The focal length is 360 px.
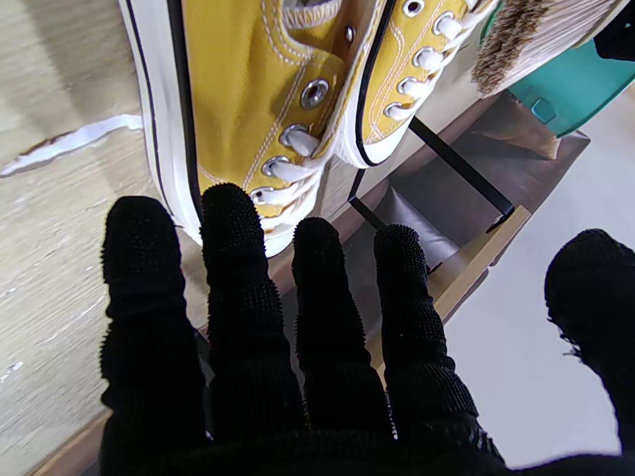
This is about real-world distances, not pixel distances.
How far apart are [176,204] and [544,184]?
63.2cm

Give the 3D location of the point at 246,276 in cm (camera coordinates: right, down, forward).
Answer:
(-1.7, 0.9, 8.8)

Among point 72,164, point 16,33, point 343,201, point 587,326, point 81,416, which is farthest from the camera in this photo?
point 343,201

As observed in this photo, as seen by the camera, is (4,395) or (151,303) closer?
(151,303)

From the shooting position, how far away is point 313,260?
0.11m

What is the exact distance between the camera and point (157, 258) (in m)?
0.08

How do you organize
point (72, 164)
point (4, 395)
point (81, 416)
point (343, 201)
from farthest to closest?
point (343, 201)
point (81, 416)
point (4, 395)
point (72, 164)

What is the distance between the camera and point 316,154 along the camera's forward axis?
0.15 meters

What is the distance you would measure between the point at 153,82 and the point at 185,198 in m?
0.05

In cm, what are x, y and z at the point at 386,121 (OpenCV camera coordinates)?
(4.3, -7.2, 22.2)

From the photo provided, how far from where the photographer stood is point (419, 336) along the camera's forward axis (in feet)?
0.34

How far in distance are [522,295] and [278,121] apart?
0.51m

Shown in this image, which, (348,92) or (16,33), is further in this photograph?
(348,92)

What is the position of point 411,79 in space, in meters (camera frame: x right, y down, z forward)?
(0.051, -0.086, 0.194)

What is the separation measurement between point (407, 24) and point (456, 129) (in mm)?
538

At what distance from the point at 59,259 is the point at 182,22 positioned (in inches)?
5.36

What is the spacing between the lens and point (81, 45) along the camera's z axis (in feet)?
0.36

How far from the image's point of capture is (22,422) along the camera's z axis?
0.27m

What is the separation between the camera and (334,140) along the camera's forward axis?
6.00 inches

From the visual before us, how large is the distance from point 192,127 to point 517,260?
54.1 cm

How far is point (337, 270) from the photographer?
111mm

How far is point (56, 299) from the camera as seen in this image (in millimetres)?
193

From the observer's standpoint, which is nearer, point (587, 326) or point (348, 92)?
point (587, 326)
